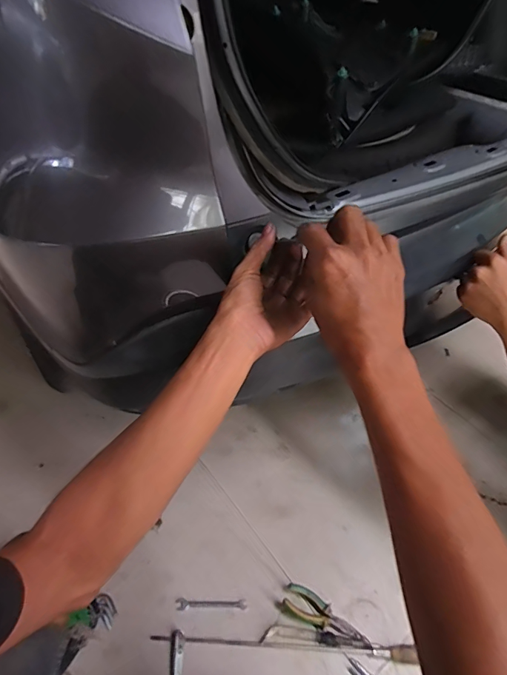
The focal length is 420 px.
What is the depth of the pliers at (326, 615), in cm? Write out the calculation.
Opposite edges: (282, 601), (371, 646)
Real span across the line of sight ≈ 18.2 cm
Span in the image = sqrt((371 - 282)^2 + (646 - 601)^2) = 100 px
Depth = focal length * real span / span in the image = 420 * 18.2 / 100 = 76.4 cm
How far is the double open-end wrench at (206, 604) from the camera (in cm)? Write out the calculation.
Opposite edges: (176, 604), (246, 604)
Real span across the line of sight ≈ 13.3 cm
Span in the image = 246 - 176 = 70 px
Depth = focal length * real span / span in the image = 420 * 13.3 / 70 = 79.8 cm
